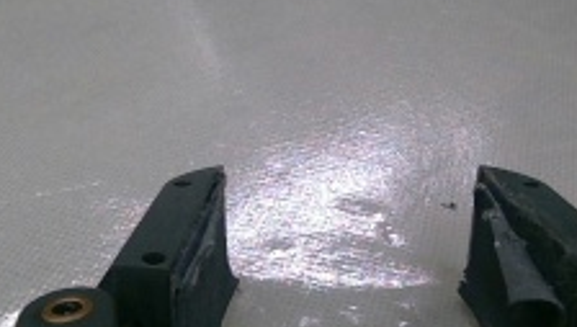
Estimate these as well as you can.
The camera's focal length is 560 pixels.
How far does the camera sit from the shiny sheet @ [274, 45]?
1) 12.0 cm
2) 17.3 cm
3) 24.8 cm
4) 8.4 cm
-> 3
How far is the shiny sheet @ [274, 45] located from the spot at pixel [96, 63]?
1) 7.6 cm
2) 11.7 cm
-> 1
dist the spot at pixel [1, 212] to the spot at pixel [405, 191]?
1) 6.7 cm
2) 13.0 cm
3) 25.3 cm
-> 2
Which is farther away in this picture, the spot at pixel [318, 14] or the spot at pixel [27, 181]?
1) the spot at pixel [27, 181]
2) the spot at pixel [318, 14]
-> 2
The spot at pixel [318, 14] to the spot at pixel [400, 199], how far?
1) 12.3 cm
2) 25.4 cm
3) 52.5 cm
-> 1
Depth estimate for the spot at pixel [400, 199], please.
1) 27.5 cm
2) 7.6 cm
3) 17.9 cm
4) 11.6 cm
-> 3
